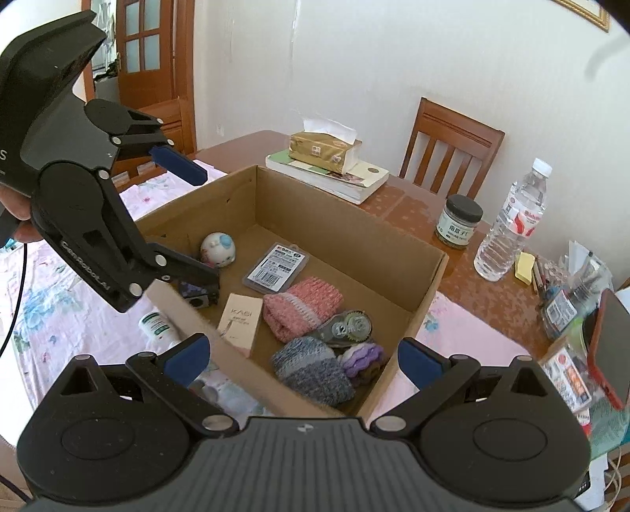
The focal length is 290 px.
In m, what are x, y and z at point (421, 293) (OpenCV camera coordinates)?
(0.143, 0.028, 0.340)

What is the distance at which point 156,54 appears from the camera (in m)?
1.55

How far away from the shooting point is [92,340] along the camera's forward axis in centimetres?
28.4

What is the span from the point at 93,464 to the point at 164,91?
2.43 meters

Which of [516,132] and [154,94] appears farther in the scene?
[154,94]

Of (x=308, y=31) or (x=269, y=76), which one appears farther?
(x=269, y=76)

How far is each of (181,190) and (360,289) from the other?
0.38 meters

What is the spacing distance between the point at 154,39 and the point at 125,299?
242.3 cm

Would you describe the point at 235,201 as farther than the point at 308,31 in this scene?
No

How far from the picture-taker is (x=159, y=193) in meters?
0.51

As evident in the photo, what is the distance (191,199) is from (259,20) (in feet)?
5.39

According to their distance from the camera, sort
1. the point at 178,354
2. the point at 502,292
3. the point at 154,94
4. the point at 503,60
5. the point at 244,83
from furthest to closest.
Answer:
the point at 154,94
the point at 244,83
the point at 503,60
the point at 502,292
the point at 178,354

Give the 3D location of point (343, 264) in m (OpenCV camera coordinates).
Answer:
(0.052, -0.007, 0.399)

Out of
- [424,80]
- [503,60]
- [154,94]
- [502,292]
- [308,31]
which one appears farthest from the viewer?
[154,94]

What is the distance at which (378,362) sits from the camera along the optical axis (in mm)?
280

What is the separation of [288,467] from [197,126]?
8.233ft

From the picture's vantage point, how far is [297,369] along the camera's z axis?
0.26 meters

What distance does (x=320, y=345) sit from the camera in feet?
0.90

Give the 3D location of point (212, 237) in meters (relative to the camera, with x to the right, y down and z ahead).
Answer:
(-0.120, -0.042, 0.363)

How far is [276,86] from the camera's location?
57.49 inches

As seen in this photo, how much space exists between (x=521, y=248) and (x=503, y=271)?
0.05m

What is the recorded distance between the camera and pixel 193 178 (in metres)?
0.22

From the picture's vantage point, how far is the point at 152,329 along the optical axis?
29.1cm
